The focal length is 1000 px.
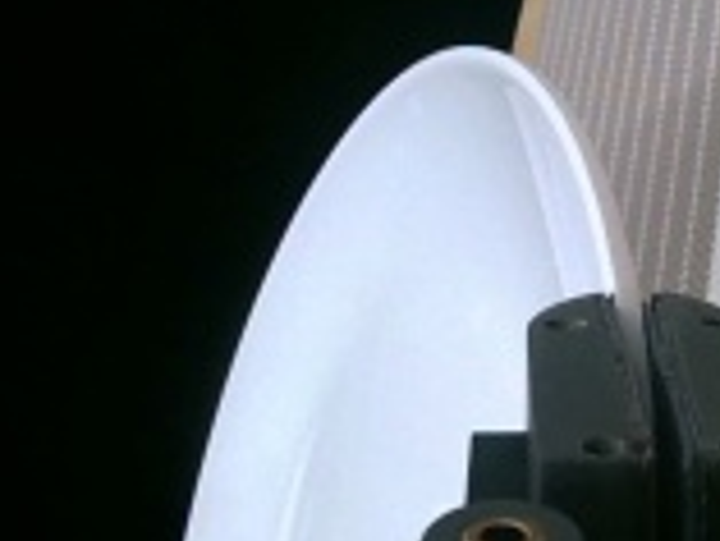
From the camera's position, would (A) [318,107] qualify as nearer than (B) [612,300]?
No

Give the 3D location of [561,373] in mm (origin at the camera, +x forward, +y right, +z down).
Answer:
(87, 18, 9)

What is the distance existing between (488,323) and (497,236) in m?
0.02

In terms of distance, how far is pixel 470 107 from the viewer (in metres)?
0.19

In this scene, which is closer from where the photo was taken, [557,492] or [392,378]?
[557,492]

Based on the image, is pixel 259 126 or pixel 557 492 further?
pixel 259 126

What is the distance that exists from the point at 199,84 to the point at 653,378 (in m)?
1.06

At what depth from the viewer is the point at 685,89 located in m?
0.30

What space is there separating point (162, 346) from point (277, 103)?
290 mm

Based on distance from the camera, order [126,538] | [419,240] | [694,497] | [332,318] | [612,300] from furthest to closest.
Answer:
[126,538] > [332,318] > [419,240] > [612,300] > [694,497]

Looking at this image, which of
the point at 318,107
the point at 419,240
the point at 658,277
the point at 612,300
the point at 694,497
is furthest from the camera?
the point at 318,107

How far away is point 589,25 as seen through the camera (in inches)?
15.37

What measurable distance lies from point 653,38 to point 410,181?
15.5 centimetres

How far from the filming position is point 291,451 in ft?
0.84

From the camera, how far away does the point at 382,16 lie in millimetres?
1179

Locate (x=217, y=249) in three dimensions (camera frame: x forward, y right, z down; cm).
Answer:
(111.0, -14.6, -2.1)

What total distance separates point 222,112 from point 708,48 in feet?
2.84

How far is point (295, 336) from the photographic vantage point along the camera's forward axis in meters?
0.26

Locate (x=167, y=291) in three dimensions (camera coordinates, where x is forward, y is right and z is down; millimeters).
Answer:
(1092, -195, 23)

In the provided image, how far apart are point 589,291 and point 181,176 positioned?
1013mm

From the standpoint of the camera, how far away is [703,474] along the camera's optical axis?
71 millimetres

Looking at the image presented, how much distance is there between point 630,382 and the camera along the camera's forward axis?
8.5cm

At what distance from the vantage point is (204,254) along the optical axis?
1.11 meters
